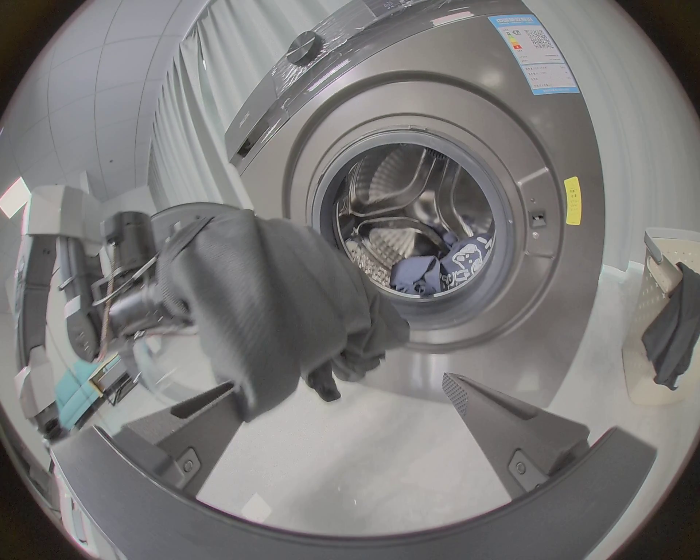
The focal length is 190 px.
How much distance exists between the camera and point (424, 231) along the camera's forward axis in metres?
0.514

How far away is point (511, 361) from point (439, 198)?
0.406 meters

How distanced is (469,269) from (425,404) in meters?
0.381

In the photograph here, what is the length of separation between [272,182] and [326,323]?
342 mm

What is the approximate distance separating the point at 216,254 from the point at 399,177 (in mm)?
526

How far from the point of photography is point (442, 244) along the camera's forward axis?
0.503 metres

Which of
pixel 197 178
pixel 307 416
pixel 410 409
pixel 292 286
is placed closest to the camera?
pixel 292 286

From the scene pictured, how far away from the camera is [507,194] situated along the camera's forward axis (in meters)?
0.169

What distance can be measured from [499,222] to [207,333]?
11.20 inches

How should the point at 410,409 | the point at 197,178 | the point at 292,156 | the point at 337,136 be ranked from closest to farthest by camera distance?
the point at 337,136 < the point at 292,156 < the point at 410,409 < the point at 197,178

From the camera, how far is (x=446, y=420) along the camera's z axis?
385mm

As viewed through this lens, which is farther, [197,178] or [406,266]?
[197,178]

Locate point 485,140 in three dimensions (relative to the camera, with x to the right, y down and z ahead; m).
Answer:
(0.150, -0.156, 0.154)

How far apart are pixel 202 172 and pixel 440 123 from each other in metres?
1.562

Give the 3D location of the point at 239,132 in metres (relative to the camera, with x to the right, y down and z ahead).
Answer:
(-0.228, -0.300, 0.291)

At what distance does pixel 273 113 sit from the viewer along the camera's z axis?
239 mm

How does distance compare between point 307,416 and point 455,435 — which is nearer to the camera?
point 455,435

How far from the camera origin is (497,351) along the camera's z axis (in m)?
0.265

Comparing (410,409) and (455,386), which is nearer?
(455,386)

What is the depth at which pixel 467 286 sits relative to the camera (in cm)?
30.9

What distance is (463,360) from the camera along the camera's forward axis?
31.3cm

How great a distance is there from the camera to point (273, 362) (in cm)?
7.4

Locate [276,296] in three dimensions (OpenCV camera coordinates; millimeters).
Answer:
(-35, 8, 85)
